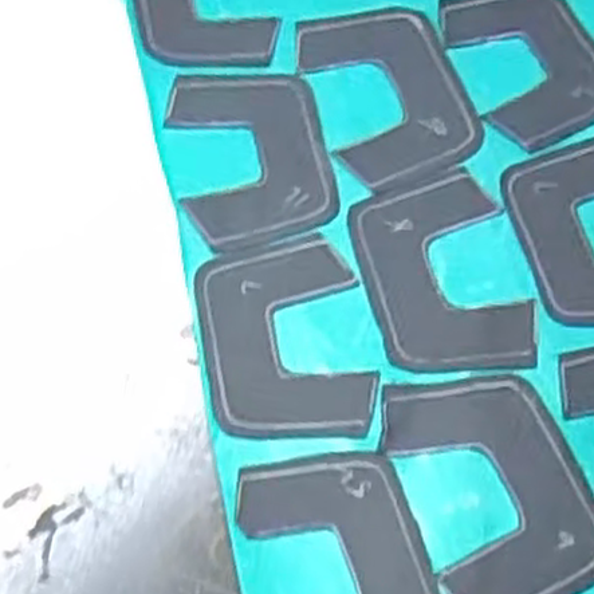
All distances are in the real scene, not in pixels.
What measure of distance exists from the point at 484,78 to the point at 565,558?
252mm

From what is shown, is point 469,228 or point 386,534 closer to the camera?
point 386,534

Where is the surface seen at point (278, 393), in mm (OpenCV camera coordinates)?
(-9, 45, 471)

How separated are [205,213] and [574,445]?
20.8cm

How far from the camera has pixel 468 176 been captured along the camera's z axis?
0.521 m

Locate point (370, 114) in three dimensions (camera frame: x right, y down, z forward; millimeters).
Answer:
(39, -96, 535)

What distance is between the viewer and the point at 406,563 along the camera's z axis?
0.444m

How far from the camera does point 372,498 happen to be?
0.456 m

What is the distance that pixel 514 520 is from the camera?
45.0 centimetres

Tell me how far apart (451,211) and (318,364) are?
0.351 feet

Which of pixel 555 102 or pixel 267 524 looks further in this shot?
pixel 555 102

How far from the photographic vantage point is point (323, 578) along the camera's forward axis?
17.21 inches

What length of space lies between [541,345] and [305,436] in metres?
0.123

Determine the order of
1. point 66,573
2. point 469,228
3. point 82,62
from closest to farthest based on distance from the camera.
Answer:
point 66,573 → point 469,228 → point 82,62

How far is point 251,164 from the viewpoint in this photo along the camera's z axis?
1.694 ft

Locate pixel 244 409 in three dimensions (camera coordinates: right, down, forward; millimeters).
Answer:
(-24, 52, 465)

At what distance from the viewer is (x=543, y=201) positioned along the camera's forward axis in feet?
1.714

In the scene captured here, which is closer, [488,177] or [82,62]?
[488,177]

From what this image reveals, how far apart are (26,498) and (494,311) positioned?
236 mm

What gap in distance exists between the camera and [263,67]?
1.791 feet

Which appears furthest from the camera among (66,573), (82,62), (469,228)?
(82,62)

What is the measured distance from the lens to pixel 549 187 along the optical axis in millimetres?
524

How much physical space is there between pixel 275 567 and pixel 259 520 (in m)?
0.022
